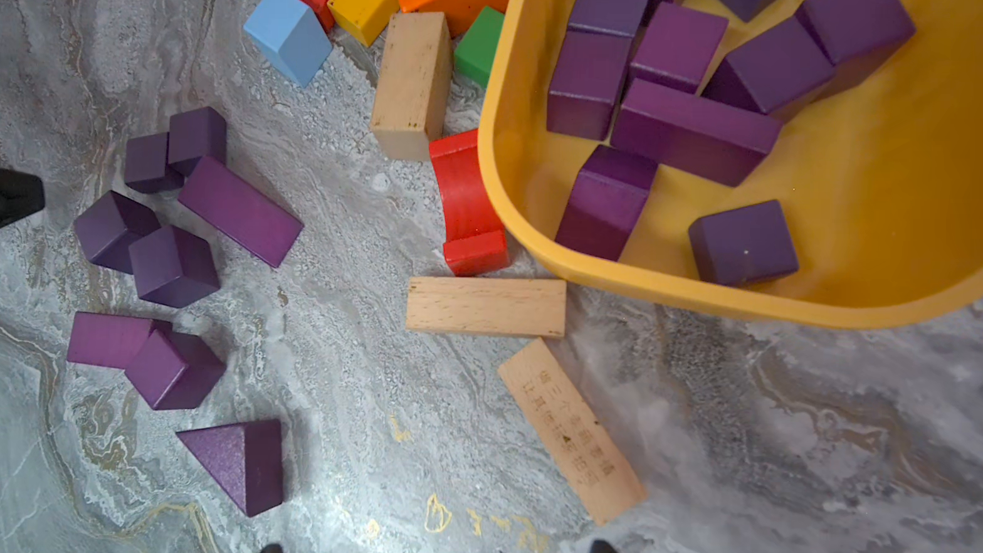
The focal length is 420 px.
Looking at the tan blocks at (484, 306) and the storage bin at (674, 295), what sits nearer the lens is the storage bin.
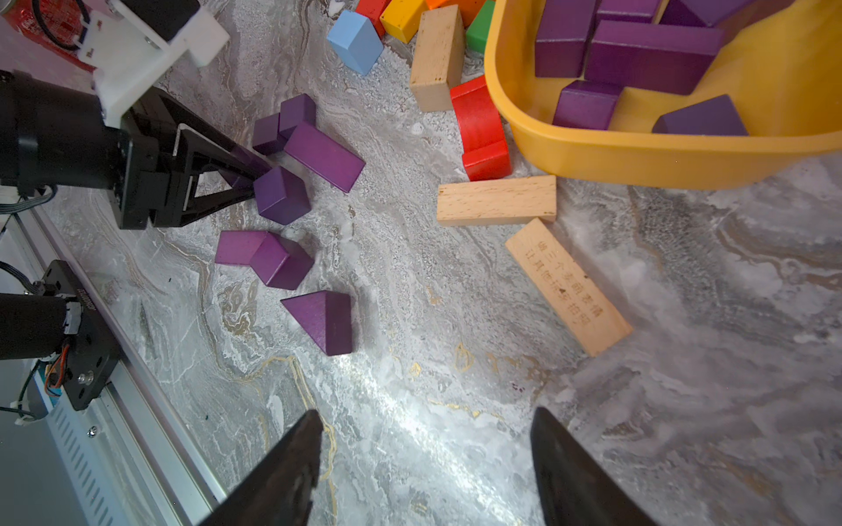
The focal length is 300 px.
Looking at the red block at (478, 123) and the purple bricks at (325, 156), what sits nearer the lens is the red block.
